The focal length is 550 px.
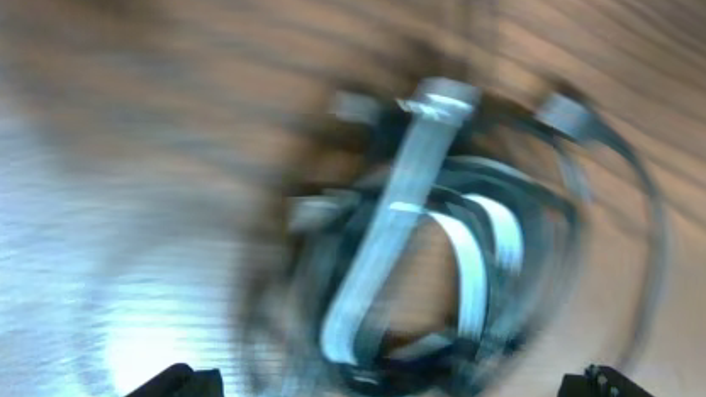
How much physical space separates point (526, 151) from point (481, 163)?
1.00 inches

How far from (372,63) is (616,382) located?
119 mm

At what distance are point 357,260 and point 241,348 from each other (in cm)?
4.8

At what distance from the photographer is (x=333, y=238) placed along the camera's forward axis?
18.5cm

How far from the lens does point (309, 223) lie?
18.1 centimetres

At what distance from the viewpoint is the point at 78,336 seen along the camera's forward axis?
16.2 centimetres

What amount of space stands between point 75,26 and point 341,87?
0.07m

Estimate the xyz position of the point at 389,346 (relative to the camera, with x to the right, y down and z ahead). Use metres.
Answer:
(0.014, 0.058, 0.213)

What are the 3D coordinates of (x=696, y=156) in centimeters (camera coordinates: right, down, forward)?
(16.8, -2.0, 25.6)

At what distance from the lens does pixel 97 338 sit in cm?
16.4

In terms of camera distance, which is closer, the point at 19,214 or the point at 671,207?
the point at 19,214

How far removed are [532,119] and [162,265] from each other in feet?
0.46

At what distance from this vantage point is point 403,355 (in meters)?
0.22

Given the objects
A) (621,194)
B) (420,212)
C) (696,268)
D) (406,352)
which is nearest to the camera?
(420,212)

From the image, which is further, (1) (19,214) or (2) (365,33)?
(2) (365,33)

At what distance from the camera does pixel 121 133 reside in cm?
15.0

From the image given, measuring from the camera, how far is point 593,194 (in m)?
0.23

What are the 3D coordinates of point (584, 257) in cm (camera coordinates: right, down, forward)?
(10.6, 2.7, 24.4)

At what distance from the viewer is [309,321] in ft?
0.63

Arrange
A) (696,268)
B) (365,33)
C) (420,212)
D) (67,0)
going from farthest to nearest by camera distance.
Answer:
(696,268), (420,212), (365,33), (67,0)

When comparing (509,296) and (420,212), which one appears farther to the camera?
(509,296)

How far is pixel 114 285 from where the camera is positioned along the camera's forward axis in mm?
162

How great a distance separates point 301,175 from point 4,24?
83 mm
